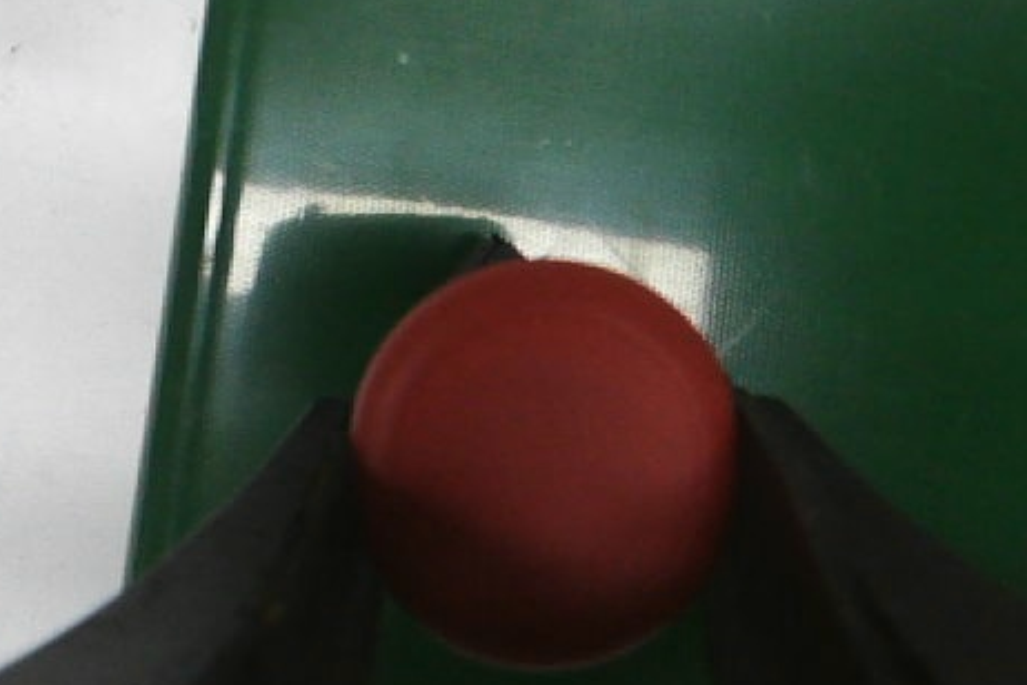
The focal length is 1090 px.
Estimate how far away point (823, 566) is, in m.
0.088
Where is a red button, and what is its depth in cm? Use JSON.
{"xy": [543, 414], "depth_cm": 11.0}
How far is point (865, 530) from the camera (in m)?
0.092
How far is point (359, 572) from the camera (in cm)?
11.1
